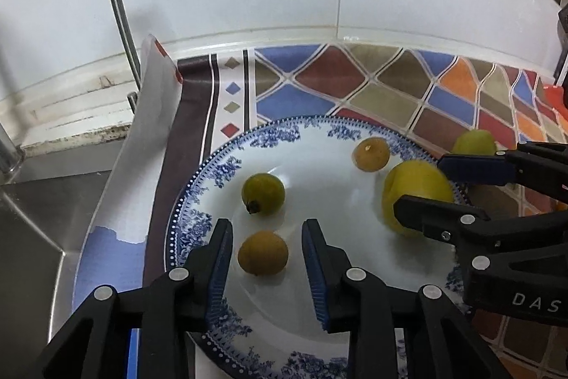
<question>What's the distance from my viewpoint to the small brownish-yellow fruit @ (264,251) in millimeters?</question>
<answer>130 millimeters</answer>
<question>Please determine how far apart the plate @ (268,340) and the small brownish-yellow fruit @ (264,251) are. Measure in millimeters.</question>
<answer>50 millimeters</answer>
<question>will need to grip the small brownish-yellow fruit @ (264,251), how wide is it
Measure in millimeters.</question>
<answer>27 millimeters</answer>
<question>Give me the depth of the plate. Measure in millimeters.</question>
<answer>111 millimeters</answer>
